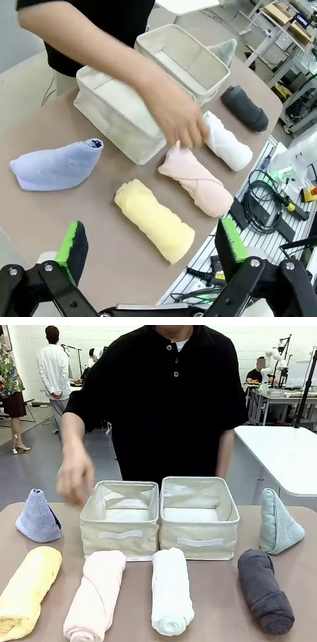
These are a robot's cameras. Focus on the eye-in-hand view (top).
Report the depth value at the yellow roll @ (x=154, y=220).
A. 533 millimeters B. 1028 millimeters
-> A. 533 millimeters
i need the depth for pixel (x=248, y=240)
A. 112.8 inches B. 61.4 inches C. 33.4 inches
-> C. 33.4 inches
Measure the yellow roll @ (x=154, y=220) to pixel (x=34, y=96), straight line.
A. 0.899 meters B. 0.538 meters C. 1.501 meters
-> C. 1.501 meters
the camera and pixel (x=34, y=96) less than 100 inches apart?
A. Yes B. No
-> A. Yes
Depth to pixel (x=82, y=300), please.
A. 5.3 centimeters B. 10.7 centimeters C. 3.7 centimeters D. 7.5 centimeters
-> D. 7.5 centimeters
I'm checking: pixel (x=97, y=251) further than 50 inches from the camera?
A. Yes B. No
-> B. No
